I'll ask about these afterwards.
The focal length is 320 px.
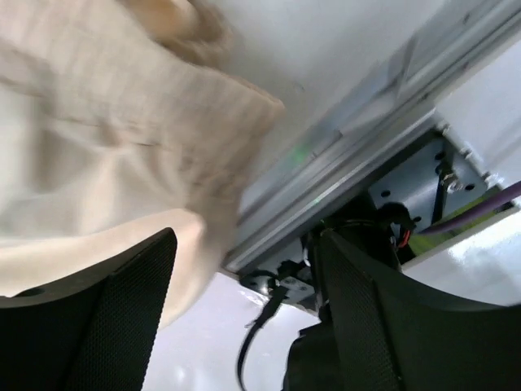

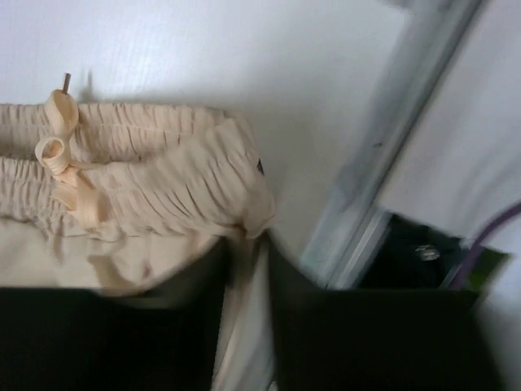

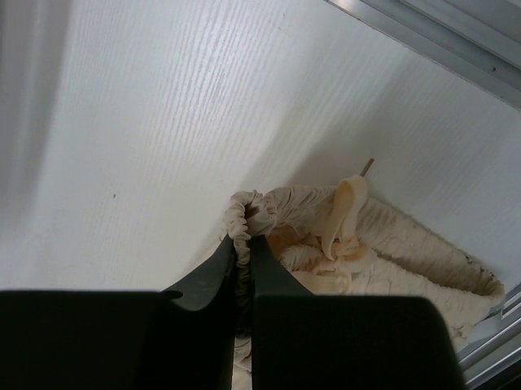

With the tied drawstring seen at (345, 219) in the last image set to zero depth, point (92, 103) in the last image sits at 4cm.
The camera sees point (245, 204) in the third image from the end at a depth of 24cm.
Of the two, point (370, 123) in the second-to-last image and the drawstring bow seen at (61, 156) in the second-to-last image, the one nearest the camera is the drawstring bow seen at (61, 156) in the second-to-last image.
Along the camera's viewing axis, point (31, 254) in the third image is 31cm out.
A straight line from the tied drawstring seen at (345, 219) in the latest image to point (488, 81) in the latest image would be 11cm long.
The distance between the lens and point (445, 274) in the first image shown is 29cm.
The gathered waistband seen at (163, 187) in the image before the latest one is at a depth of 16cm.
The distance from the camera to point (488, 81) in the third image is 18cm.
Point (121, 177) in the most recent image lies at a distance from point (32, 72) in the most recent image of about 10cm.
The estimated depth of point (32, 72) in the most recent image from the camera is 23cm.
